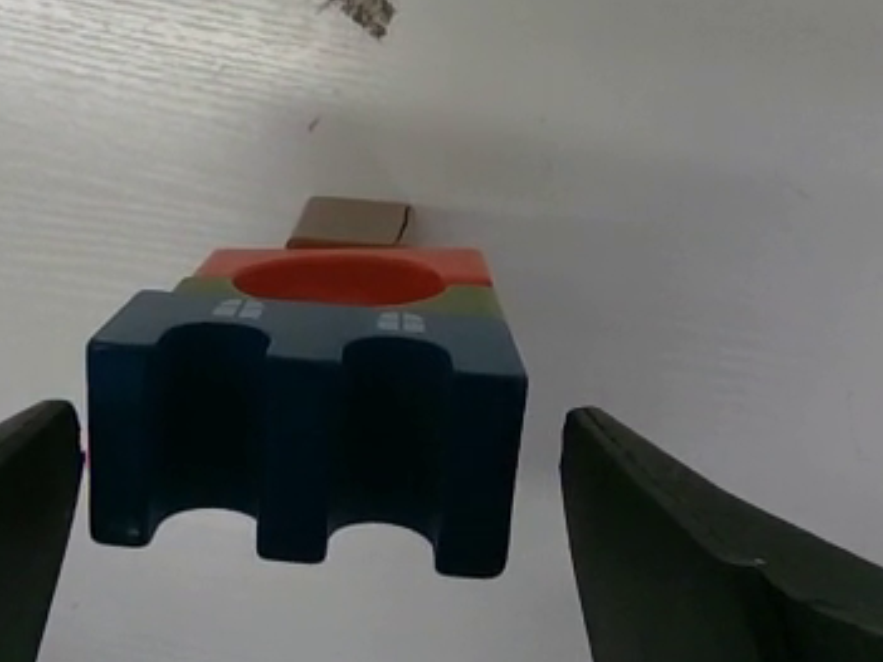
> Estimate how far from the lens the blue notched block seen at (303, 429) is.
13.6 cm.
